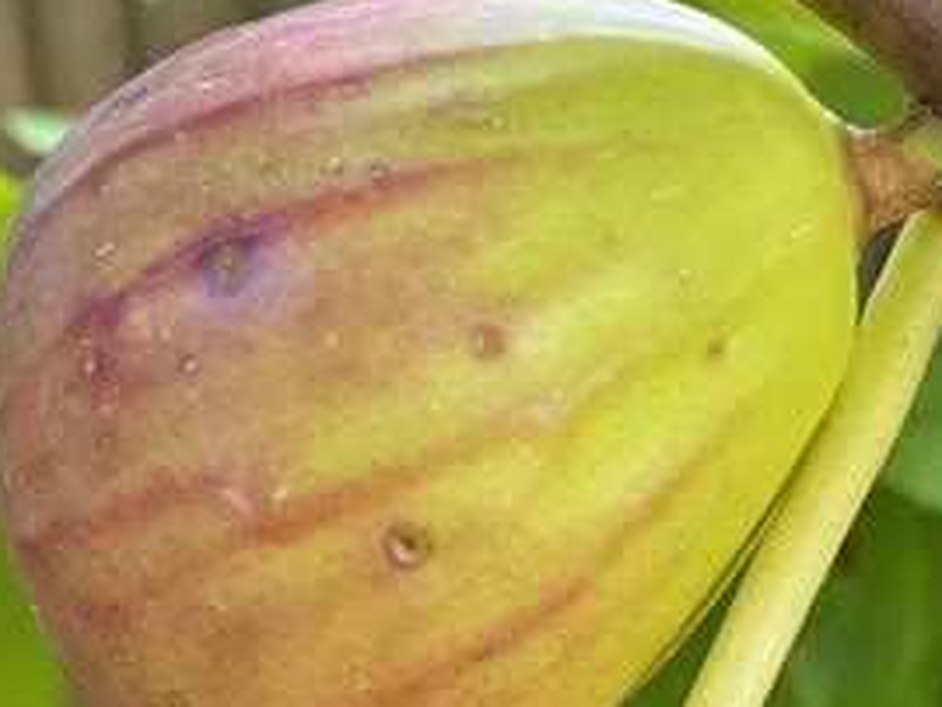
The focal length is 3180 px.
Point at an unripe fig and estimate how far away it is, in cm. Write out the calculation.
Position in the image: (411, 379)
Opposite edges: (82, 687), (768, 57)
Span in pixels = sqrt((768 - 82)**2 + (687 - 57)**2) = 931 px
True span ~ 5.2 cm
Distance from the camera = focal length * true span / span in pixels = 3180 * 5.2 / 931 = 17.8 cm
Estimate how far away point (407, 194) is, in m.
0.17
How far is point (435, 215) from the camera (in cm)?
17.4
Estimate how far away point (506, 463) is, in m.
0.17
